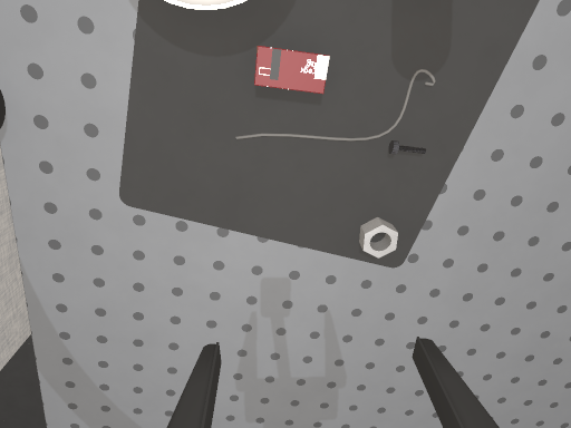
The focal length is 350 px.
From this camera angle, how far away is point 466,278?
45.3 centimetres

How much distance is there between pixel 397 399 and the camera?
55.0cm

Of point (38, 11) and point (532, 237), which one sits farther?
point (532, 237)

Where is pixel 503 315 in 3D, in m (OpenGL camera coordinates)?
(0.304, -0.142, -0.484)

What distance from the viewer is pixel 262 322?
1.541 ft

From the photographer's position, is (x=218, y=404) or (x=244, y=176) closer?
(x=244, y=176)

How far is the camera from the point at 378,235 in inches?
16.49

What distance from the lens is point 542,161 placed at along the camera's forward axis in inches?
15.23

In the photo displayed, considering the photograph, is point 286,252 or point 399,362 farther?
point 399,362

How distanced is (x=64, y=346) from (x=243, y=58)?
0.443 metres

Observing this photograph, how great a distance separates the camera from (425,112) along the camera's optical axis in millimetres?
358

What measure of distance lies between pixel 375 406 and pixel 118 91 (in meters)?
0.568

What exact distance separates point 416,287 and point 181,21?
1.328 ft

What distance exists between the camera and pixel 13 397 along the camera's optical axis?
1574 mm

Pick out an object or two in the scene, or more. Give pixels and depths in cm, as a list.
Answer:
- nut (381,244): 41.4 cm
- box (291,69): 31.5 cm
- bolt (397,147): 35.8 cm

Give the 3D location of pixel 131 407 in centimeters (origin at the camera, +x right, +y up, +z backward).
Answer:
(-23.6, -29.6, -53.1)

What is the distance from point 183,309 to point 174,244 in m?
0.098

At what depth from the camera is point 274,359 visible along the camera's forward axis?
0.500 metres
